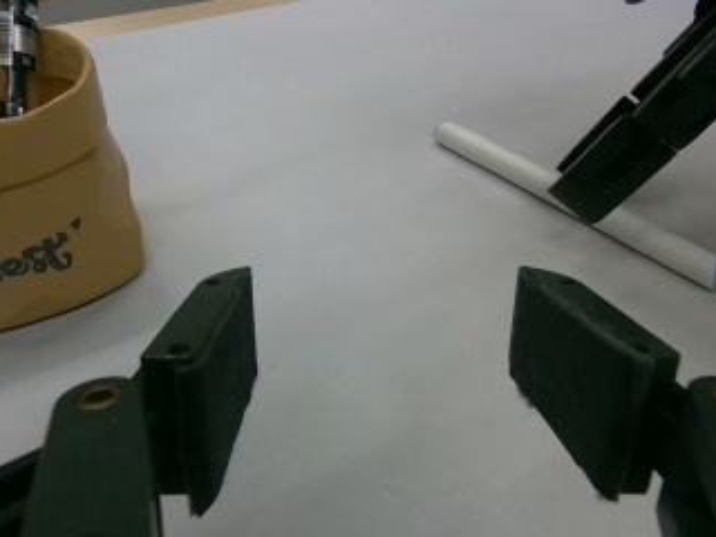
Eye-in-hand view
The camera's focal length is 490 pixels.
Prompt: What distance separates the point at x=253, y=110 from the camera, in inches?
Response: 11.2 in

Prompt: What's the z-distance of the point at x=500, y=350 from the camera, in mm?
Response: 176 mm

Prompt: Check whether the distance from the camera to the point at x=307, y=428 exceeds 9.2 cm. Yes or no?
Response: Yes

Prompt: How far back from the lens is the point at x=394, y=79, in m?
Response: 0.322 m

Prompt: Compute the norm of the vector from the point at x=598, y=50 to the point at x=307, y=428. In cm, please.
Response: 37.1 cm

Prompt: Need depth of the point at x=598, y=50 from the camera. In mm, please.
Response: 375 mm

